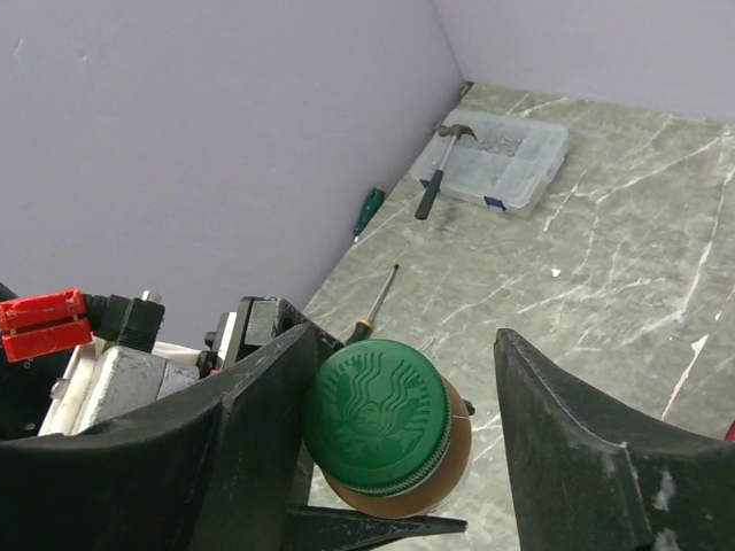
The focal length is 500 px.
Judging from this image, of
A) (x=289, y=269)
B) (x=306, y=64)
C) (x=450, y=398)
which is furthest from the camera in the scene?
(x=289, y=269)

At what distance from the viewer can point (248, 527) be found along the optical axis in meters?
0.097

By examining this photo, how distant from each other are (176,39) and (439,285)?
1.400 ft

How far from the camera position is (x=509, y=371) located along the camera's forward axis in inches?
4.56

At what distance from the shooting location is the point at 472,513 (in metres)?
0.510

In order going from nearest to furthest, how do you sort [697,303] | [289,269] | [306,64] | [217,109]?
1. [697,303]
2. [217,109]
3. [306,64]
4. [289,269]

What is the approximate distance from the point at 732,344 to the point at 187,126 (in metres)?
0.641

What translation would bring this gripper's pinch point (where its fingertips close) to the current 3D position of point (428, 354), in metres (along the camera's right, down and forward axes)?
(0.068, 0.082, 0.483)

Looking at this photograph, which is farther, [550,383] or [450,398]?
[450,398]

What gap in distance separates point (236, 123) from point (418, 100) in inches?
12.79

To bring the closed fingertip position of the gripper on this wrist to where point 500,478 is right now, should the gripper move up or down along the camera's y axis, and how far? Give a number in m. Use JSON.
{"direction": "down", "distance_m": 0.196}

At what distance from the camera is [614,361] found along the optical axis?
50.6 centimetres

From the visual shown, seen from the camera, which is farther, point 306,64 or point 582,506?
point 306,64

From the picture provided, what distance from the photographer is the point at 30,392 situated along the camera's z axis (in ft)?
0.647

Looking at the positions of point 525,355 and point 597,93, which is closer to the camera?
point 525,355

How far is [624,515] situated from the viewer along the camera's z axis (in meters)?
0.052

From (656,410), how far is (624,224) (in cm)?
22.7

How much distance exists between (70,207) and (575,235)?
58.0cm

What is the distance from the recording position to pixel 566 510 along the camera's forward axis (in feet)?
0.224

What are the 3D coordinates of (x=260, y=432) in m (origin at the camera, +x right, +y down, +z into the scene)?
(-0.021, 0.031, 0.102)

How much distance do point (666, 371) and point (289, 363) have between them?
0.482m

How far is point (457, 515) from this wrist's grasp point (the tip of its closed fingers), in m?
0.446

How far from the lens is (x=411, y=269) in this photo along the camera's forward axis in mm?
716

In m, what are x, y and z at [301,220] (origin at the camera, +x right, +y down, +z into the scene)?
(-0.097, -0.082, 0.766)

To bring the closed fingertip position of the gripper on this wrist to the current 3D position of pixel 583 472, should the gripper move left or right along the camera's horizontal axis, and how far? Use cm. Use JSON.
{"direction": "right", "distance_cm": 1.7}

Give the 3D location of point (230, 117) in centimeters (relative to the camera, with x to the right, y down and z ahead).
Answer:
(-16.9, -19.7, 64.3)

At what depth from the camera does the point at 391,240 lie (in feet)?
2.514
